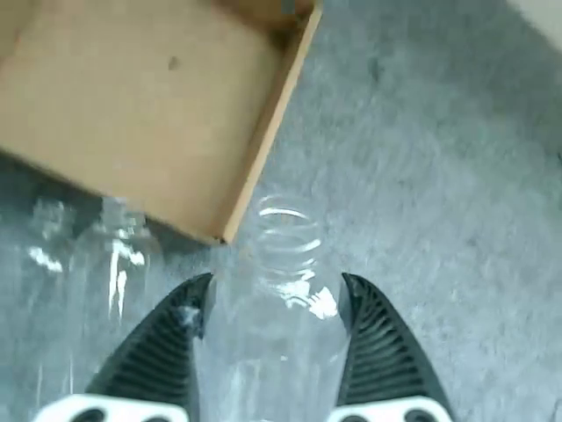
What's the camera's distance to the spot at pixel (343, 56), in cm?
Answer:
I'd estimate 29.7 cm.
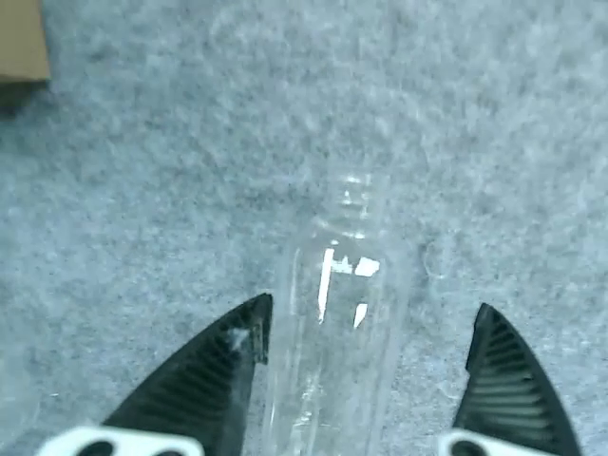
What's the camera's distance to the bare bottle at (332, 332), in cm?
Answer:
I'd estimate 16.6 cm.
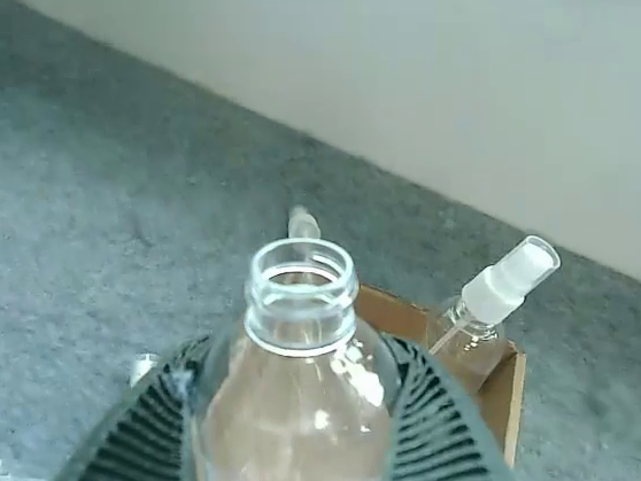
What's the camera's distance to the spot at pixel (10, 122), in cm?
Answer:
I'd estimate 45.4 cm.
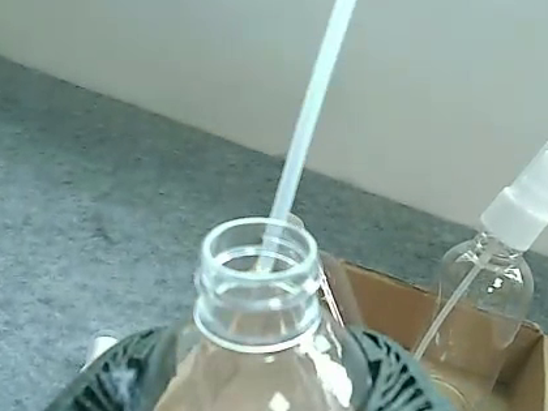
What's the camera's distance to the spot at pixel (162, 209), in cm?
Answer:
I'd estimate 43.0 cm.
